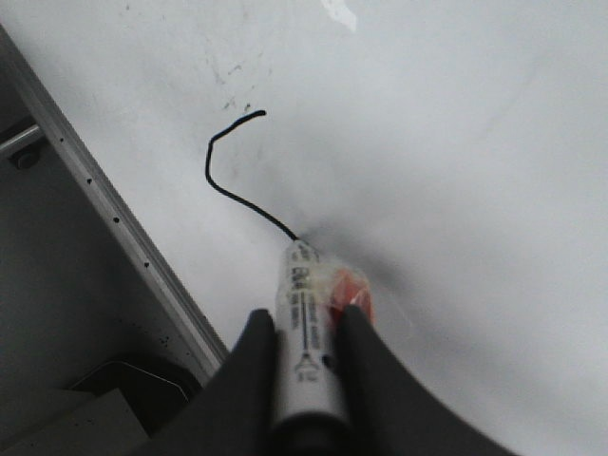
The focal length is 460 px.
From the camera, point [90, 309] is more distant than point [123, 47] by 86.6 centimetres.
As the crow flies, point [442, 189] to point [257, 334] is 9.5 centimetres.
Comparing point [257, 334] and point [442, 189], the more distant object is point [442, 189].
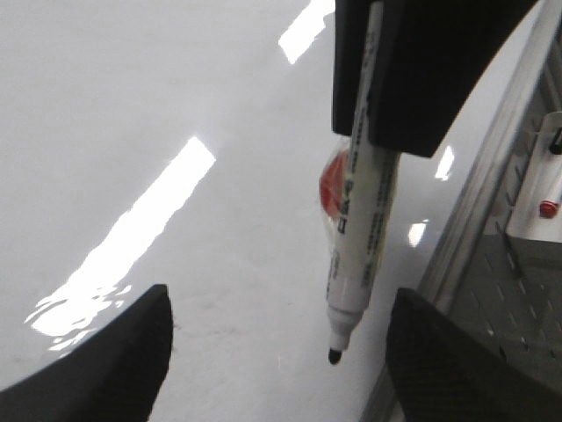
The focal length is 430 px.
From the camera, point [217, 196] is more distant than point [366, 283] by 11.3 centimetres.
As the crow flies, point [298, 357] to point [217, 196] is 10.1 centimetres.
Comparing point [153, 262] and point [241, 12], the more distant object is point [241, 12].
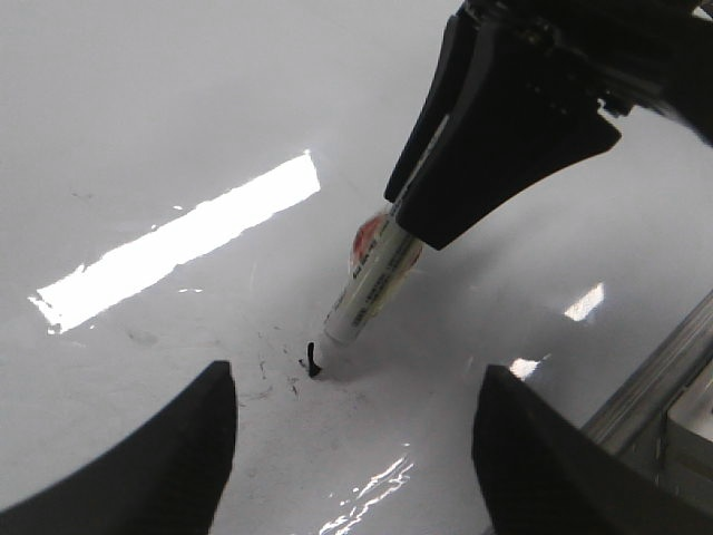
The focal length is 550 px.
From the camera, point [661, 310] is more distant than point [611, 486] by 23.5 centimetres.
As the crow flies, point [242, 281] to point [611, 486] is 19.6 centimetres.
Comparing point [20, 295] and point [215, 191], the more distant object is point [215, 191].
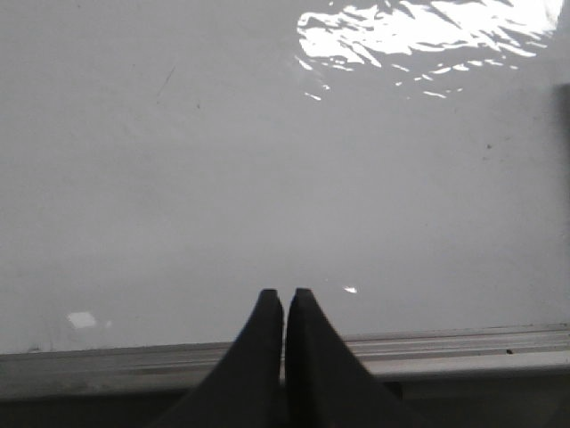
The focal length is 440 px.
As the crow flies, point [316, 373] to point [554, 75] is 20.4 centimetres.
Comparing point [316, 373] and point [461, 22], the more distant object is point [461, 22].
